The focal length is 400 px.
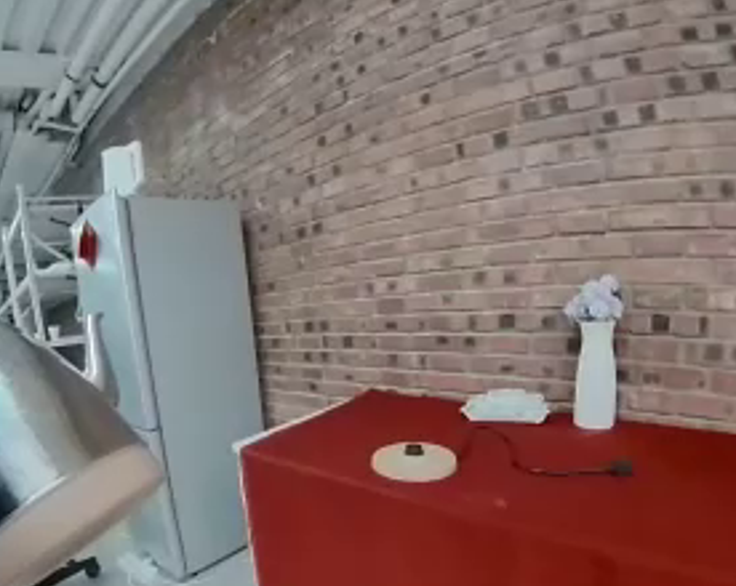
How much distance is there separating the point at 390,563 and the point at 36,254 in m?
2.451

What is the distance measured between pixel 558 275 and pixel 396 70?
2.524ft

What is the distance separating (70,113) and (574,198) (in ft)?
9.593

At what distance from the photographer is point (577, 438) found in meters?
0.857

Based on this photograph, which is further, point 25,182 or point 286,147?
point 25,182

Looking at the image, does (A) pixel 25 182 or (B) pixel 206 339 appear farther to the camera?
(A) pixel 25 182

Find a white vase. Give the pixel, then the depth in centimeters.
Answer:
(593, 368), 92.4 centimeters

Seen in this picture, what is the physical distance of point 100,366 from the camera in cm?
25.1

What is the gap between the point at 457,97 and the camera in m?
1.192

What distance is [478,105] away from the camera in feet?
3.807

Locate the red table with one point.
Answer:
[628,531]

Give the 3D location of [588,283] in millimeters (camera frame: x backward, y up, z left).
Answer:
(-976, 39, -515)

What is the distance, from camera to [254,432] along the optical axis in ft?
5.132

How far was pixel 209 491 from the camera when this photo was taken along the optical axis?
4.355ft

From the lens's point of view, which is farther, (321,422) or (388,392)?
(388,392)

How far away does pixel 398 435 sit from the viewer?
91.1 centimetres

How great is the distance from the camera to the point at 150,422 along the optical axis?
3.877 feet

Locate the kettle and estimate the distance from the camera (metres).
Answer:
(17,438), 0.151 metres

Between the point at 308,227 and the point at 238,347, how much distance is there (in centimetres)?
54.1

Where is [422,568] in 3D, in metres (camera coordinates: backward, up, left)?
(-0.585, -0.440, -0.118)
